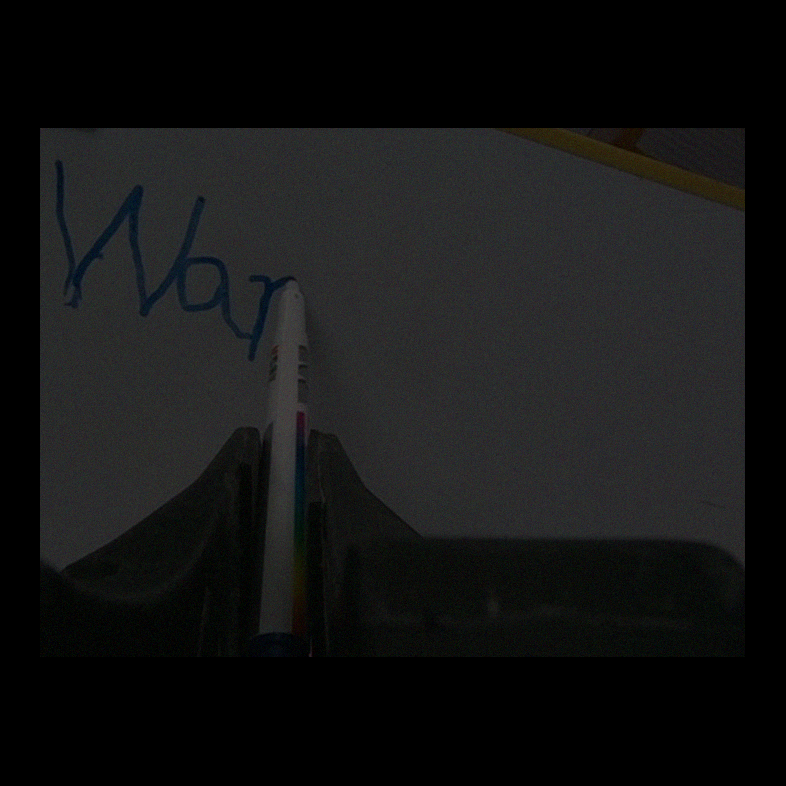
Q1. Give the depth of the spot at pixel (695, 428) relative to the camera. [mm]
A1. 253 millimetres

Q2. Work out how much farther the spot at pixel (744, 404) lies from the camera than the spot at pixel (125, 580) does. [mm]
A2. 182 millimetres

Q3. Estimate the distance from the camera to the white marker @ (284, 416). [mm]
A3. 147 millimetres

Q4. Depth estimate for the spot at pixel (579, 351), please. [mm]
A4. 235 millimetres

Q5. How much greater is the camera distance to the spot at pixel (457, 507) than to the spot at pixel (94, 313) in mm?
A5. 49 millimetres

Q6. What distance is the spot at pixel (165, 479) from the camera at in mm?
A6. 228 millimetres

